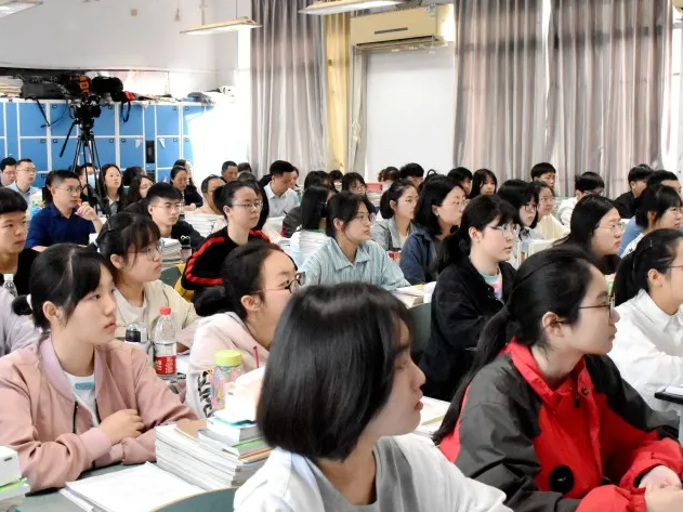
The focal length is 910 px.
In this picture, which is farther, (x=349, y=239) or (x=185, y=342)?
(x=349, y=239)

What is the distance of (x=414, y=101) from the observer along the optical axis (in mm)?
10262

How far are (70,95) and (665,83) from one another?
6891 millimetres

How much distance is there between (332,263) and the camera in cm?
491

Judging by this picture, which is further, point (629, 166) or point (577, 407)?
point (629, 166)

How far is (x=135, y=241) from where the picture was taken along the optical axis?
369 centimetres

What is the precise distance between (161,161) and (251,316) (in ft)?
32.8

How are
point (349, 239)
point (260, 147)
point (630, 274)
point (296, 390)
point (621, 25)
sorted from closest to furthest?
point (296, 390) → point (630, 274) → point (349, 239) → point (621, 25) → point (260, 147)

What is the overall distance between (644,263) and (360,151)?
7.75m

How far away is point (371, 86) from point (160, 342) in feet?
26.1

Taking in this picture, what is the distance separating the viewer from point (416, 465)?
154cm

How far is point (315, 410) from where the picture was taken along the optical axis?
52.0 inches

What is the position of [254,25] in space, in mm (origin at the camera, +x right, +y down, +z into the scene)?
(-910, -2420, 9624)

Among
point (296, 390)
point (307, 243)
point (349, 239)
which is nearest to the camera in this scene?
point (296, 390)

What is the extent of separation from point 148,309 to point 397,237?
2.93m

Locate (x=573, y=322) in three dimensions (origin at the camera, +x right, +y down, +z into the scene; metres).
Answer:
(0.52, 0.15, 2.05)

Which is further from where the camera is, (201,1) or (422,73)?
(201,1)

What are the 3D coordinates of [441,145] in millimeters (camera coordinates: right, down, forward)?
(1094, -1211, 10028)

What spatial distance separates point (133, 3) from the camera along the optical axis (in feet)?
40.8

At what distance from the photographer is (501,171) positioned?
9.26 metres

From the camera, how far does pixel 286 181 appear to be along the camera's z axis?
367 inches

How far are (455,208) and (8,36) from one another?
8125mm

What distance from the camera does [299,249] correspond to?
6.09 m
